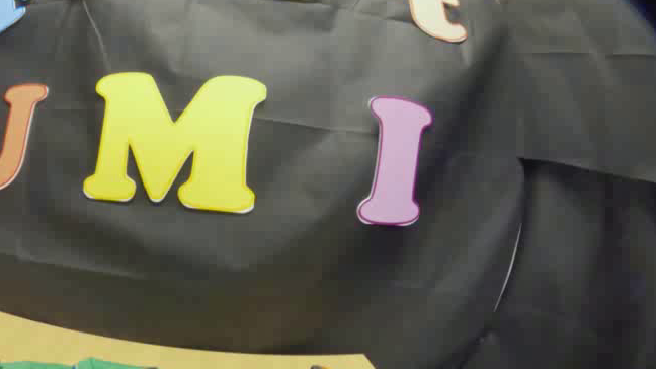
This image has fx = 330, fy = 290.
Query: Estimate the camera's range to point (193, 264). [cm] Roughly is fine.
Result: 58
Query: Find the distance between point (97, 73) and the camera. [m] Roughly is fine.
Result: 0.55
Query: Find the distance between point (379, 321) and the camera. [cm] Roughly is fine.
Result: 71
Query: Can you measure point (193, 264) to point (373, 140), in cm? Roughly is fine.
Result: 47
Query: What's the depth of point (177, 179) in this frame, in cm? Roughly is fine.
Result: 58
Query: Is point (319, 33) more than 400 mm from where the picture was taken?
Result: yes
